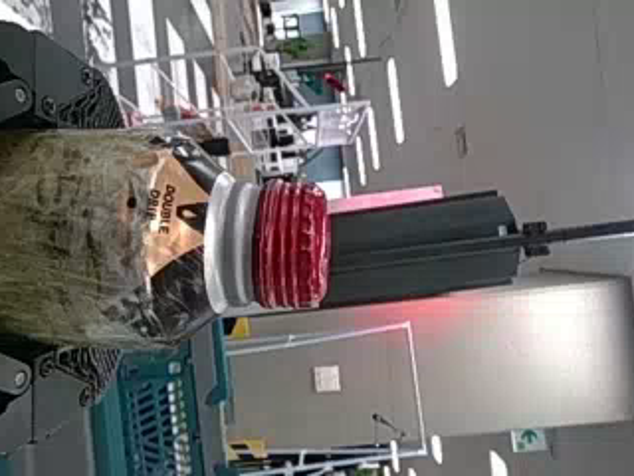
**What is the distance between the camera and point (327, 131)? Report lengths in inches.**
83.5 inches or so.

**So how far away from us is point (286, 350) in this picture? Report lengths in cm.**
223.4 centimetres from the camera.

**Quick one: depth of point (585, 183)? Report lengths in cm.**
I'd say 254.0 centimetres.

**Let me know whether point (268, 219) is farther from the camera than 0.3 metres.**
No.

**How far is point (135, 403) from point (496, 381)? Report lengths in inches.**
Straight line: 83.2 inches.

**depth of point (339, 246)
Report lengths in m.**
The camera is 1.491 metres from point (339, 246).

